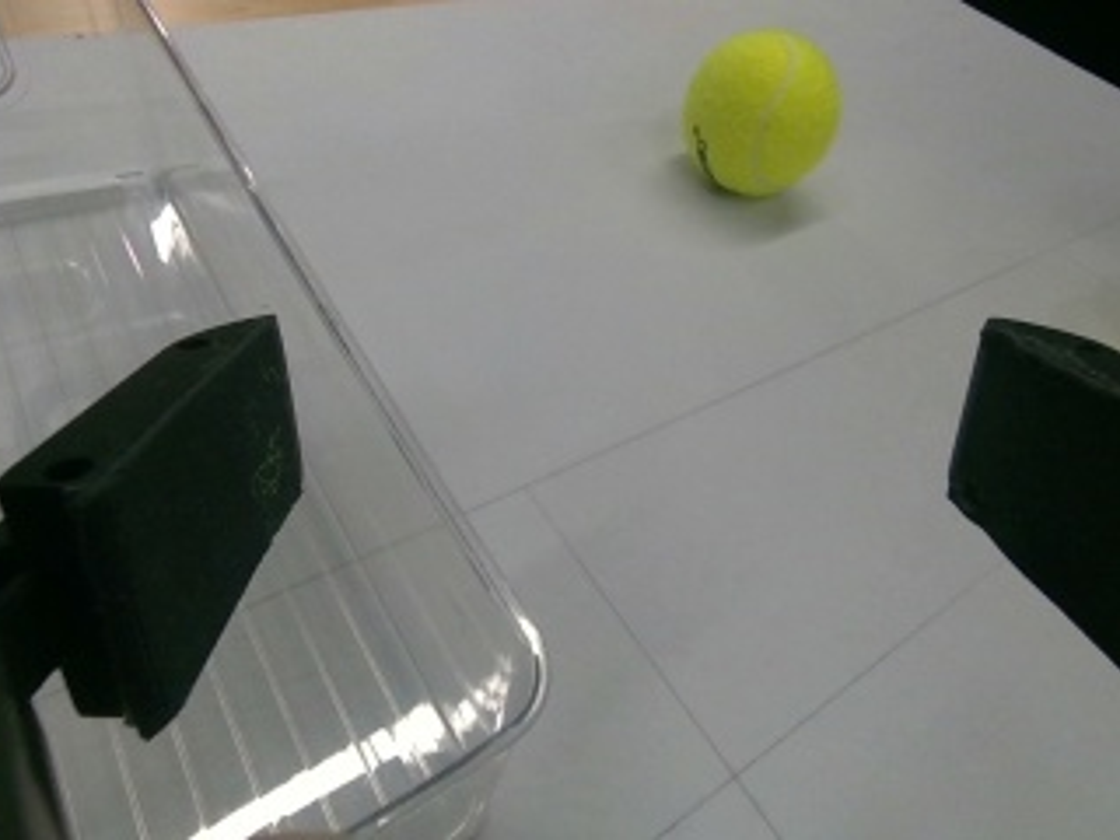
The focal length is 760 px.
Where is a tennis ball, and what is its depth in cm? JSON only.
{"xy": [761, 127], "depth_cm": 30.0}
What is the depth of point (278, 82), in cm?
33.4
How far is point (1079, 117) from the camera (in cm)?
48.5
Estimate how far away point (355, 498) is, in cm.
20.2
